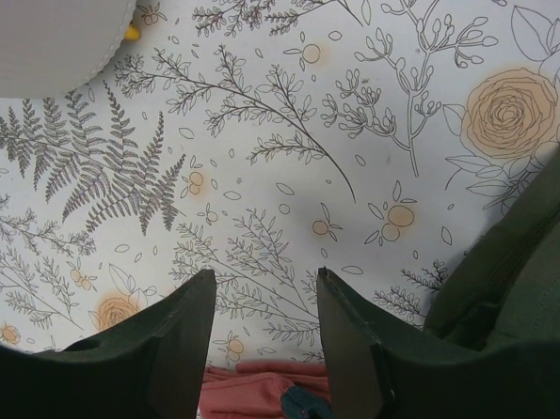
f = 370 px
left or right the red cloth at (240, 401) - Left
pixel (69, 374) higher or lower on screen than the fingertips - Lower
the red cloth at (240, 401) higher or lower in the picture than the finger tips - Lower
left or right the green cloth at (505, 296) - Right
